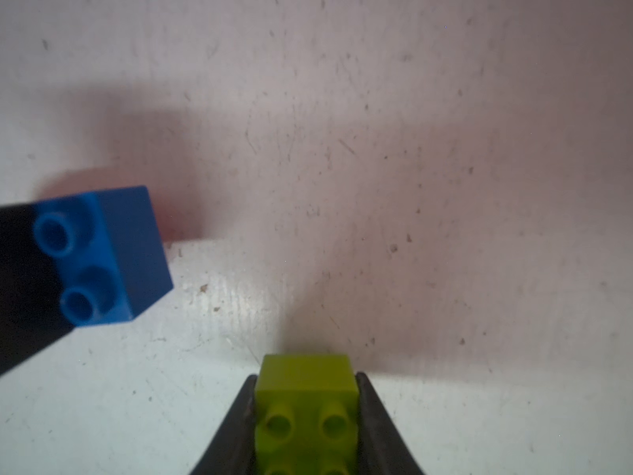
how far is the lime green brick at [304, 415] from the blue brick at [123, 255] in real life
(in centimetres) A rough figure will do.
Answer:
7
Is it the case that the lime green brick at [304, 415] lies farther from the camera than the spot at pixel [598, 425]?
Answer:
Nope.
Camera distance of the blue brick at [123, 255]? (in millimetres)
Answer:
71
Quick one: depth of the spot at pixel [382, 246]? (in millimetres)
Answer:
99
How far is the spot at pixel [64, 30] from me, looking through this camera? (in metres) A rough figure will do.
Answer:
0.08
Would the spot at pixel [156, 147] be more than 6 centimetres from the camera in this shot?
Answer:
Yep.
